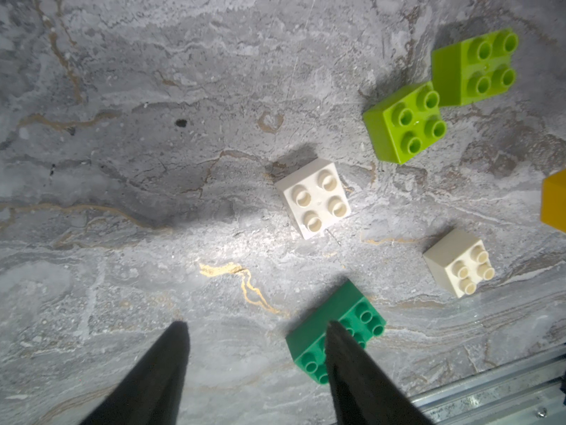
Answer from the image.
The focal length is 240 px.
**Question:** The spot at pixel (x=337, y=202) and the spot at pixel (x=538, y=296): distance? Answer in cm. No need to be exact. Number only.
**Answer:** 24

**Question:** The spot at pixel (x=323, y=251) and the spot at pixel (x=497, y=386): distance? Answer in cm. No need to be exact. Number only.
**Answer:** 26

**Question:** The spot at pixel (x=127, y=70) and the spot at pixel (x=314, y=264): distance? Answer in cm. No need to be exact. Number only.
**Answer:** 15

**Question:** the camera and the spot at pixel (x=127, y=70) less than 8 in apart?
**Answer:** Yes.

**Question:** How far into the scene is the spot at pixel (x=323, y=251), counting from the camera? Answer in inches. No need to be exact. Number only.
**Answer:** 7

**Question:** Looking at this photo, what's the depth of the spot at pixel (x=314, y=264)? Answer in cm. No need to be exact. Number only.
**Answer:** 17

